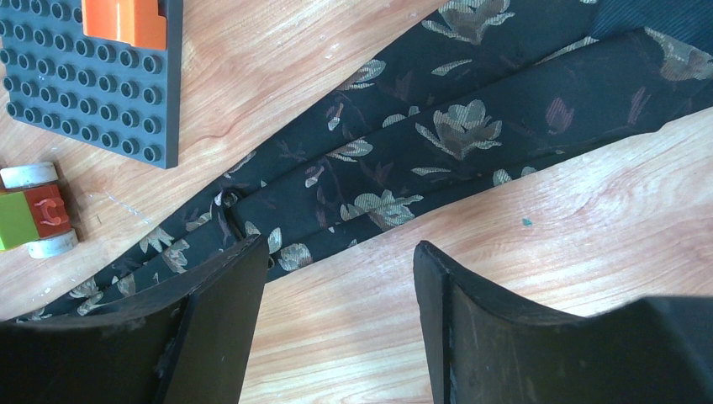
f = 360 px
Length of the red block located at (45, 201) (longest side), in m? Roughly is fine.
0.03 m
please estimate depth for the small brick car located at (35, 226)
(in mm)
227 mm
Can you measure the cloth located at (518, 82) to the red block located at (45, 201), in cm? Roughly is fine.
28 cm
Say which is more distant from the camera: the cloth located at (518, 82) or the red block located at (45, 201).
the red block
